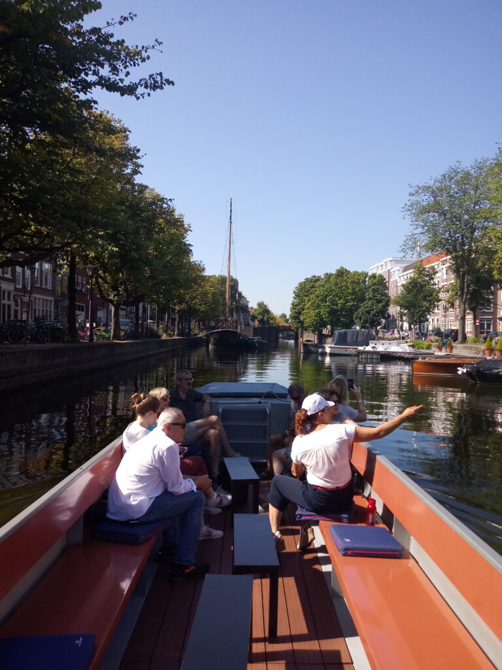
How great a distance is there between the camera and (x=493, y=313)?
73875 mm

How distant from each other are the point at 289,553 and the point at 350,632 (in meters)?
1.33

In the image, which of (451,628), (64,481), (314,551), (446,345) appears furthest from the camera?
(446,345)

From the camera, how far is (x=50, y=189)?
1672cm

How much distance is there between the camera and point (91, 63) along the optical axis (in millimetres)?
15078

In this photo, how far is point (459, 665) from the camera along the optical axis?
107 inches

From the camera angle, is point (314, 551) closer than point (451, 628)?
No

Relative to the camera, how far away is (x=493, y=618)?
252 cm

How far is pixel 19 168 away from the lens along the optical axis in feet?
52.6

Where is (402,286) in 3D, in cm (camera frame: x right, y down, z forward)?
(2029, -644, 7981)

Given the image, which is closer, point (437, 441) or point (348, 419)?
point (348, 419)

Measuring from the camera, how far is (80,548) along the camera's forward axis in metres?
3.97

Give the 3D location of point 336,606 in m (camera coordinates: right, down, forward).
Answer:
(0.57, 1.80, 3.96)

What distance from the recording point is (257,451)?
804 centimetres

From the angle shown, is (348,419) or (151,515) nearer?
(151,515)

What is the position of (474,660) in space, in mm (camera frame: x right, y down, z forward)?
(1032, 1498, 2742)

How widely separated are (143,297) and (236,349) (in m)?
32.0

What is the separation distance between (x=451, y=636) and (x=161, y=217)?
39.3 meters

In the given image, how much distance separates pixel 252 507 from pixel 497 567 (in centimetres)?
346

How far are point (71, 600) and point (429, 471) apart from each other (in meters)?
8.86

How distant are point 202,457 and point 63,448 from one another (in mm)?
5933

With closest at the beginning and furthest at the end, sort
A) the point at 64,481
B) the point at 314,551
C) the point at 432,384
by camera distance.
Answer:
the point at 64,481
the point at 314,551
the point at 432,384

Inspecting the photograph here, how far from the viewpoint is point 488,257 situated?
48.7m
